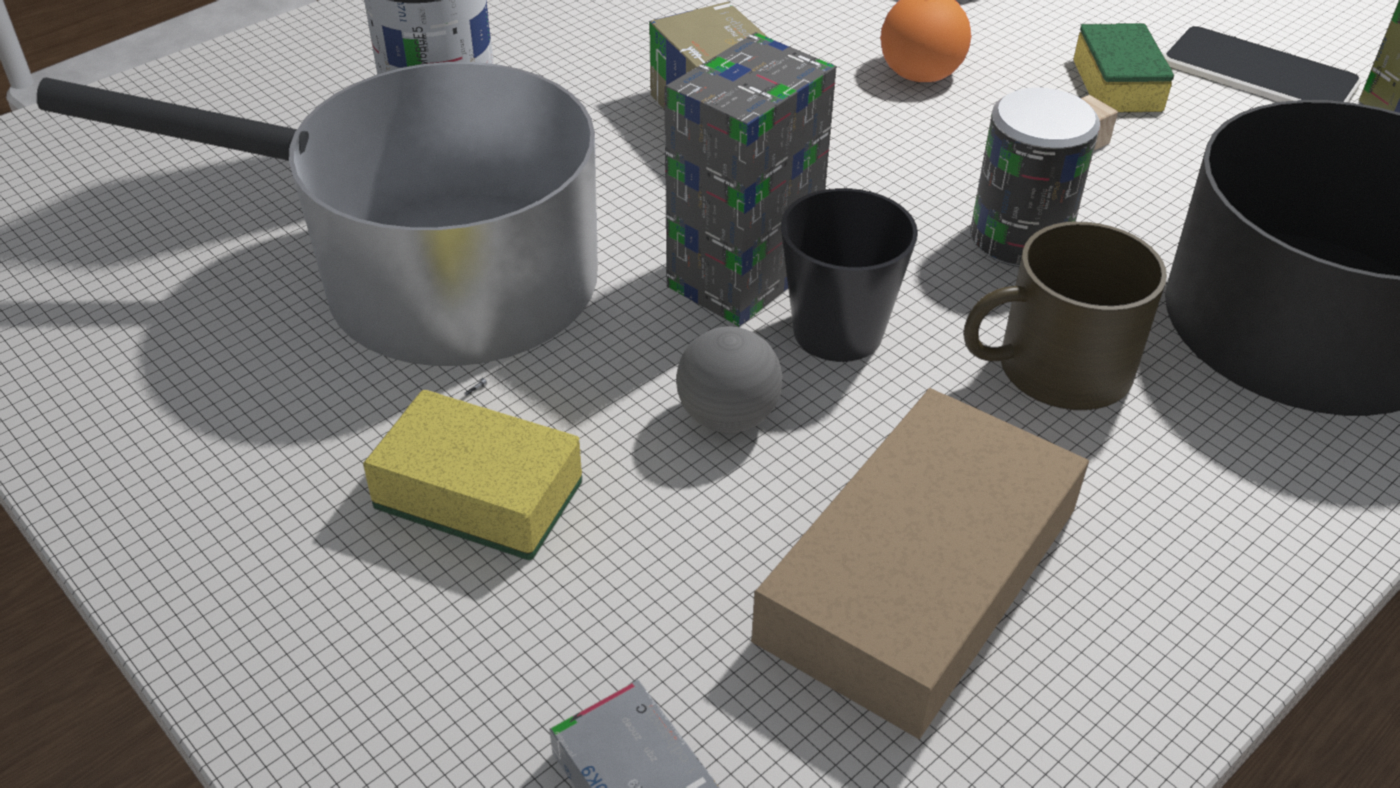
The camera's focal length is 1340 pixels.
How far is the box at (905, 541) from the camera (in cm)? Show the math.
Real span ≈ 11.0 cm
Opposite edges: (837, 495), (1006, 609)
Span in the image = √((1006 − 837)² + (609 − 495)²) = 204 px
Distance = focal length × real span / span in the image = 1340 × 11.0 / 204 = 72.3 cm
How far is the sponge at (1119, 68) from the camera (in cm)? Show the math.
Real span ≈ 7.8 cm
Opposite edges: (1077, 68), (1170, 68)
Span in the image = 1170 − 1077 = 93 px
Distance = focal length × real span / span in the image = 1340 × 7.8 / 93 = 112.4 cm
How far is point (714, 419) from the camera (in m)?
0.820
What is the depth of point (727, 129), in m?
0.828
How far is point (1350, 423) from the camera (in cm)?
86.5
